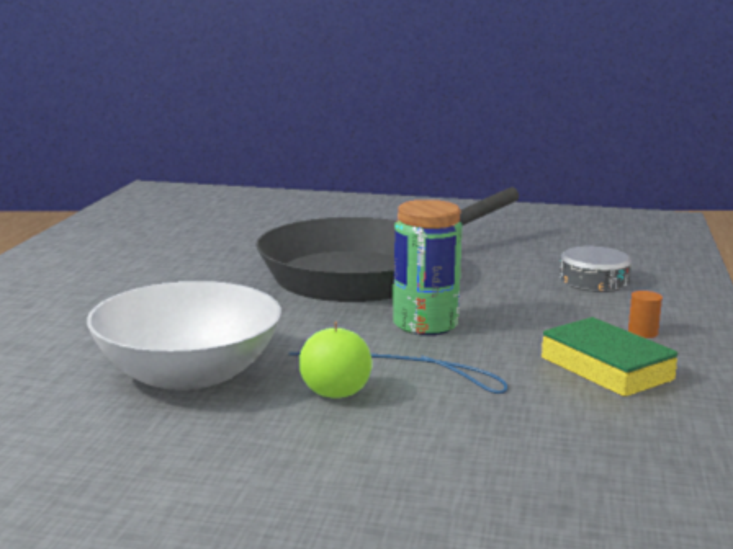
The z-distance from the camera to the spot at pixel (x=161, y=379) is 35 in.
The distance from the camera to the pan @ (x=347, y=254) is 53 in.
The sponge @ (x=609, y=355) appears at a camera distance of 38 in.
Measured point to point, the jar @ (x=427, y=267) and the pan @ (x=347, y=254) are 12 in apart.
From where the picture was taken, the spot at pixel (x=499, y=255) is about 53 in away.
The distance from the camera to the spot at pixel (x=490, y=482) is 31 in.
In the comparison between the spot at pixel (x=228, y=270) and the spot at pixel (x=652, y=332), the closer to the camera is the spot at pixel (x=652, y=332).
